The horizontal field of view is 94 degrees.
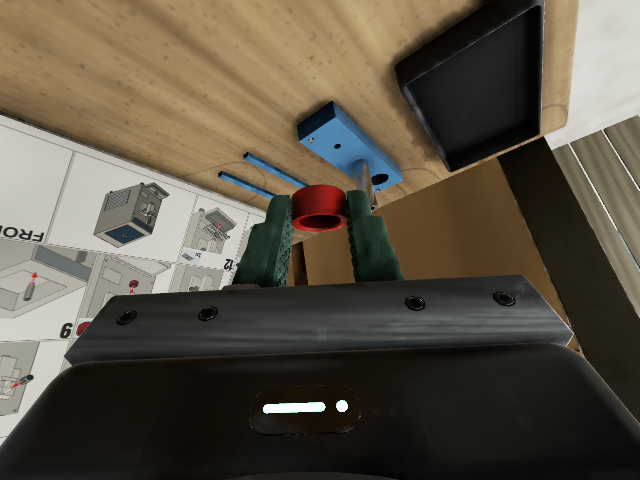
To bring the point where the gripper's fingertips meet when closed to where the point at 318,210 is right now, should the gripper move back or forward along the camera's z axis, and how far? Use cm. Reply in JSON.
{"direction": "back", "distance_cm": 1.9}

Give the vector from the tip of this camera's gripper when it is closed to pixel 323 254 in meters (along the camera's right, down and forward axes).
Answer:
(0.010, 0.057, 0.641)

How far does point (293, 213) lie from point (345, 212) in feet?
0.088

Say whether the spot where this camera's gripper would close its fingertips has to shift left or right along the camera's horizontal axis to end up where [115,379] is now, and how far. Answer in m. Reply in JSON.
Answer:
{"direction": "left", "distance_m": 0.041}

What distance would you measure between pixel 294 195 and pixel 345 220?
0.030m

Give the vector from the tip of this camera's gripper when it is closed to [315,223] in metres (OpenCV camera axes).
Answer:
(-0.002, 0.008, 0.007)

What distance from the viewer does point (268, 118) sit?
280 millimetres

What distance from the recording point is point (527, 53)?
0.823 feet

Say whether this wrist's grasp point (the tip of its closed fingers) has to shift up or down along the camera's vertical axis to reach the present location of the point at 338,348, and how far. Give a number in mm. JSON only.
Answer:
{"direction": "down", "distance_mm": 41}

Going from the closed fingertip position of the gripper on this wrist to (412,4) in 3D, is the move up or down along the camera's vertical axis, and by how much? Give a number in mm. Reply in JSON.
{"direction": "up", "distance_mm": 145}

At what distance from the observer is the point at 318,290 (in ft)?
0.252

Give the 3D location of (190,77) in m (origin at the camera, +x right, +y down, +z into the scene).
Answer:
(-0.100, -0.126, 0.229)

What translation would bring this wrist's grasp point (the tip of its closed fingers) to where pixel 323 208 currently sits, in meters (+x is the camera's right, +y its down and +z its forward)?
(0.002, 0.002, -0.018)

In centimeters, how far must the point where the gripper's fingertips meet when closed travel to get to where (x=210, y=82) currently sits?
15.7

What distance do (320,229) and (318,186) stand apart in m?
0.030

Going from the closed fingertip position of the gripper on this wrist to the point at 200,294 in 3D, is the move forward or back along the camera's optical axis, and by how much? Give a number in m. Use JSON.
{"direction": "back", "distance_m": 0.084}

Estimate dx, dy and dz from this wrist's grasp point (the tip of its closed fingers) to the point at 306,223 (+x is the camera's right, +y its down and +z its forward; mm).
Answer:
(-7, 8, 4)

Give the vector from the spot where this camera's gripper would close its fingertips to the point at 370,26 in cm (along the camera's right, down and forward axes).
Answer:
(3.7, -13.7, 5.1)

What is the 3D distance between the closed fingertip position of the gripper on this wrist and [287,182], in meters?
0.235

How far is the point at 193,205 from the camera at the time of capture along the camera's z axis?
35.8 centimetres
